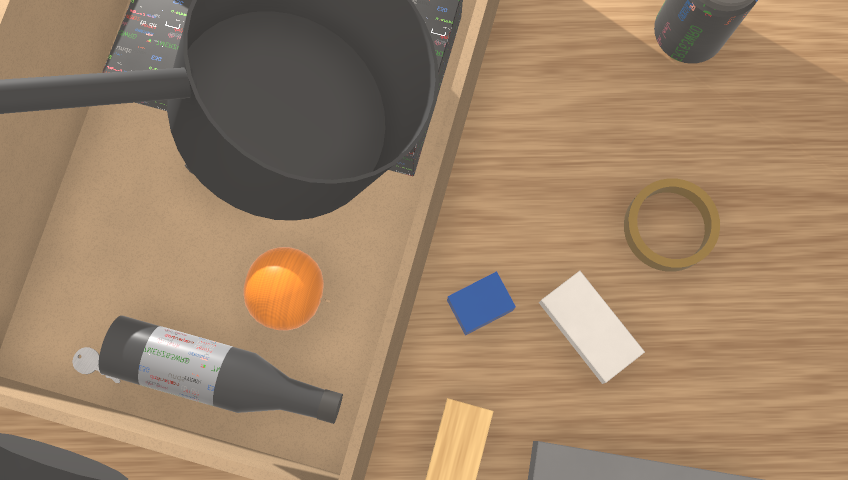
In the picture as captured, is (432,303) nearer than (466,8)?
Yes

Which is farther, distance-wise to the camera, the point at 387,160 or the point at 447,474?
the point at 447,474

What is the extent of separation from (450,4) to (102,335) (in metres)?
0.480

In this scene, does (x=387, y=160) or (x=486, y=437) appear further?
(x=486, y=437)

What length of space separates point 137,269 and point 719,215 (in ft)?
1.994

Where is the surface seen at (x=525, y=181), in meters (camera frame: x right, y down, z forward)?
(0.107, -0.062, 1.007)

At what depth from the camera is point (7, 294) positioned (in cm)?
95.0

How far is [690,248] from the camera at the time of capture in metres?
0.993

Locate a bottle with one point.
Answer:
(207, 372)

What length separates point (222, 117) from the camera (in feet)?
2.633

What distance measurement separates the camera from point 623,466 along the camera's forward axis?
0.904 meters

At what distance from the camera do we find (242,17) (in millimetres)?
832

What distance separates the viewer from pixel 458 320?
0.964 m

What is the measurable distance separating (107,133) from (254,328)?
0.264 m

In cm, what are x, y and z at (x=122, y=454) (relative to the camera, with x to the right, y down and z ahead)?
(-30.0, 21.3, 94.9)

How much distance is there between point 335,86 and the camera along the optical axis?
0.849 metres

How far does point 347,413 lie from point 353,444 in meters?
0.220

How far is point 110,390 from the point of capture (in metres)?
0.958
